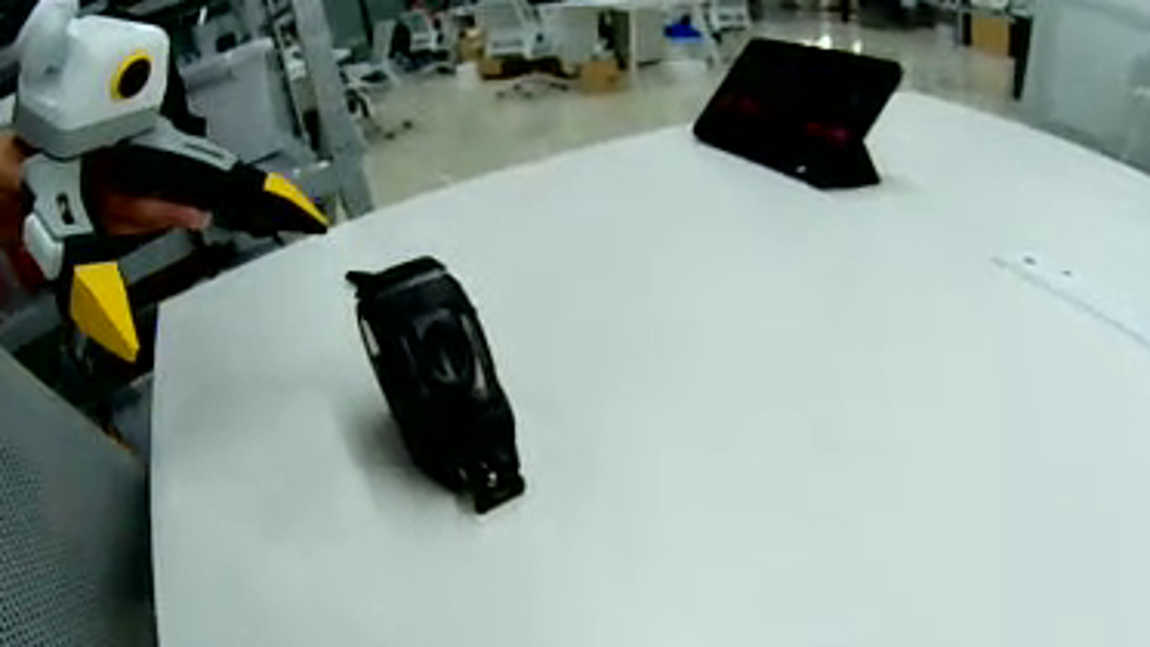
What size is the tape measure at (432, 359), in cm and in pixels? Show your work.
Actual size ~ 11.3 cm
Edges: (396, 265), (489, 507)
Size in pixels = sqrt((489 - 396)**2 + (507 - 265)**2) = 259 px
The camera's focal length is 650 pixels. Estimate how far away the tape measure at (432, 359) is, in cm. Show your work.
Depth = focal length * actual size / size in pixels = 650 * 11.3 / 259 = 28.4 cm
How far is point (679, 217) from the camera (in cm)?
48.8
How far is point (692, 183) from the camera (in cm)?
55.1
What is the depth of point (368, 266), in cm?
52.2
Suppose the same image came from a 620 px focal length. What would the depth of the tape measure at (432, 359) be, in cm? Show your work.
Depth = focal length * actual size / size in pixels = 620 * 11.3 / 259 = 27.1 cm
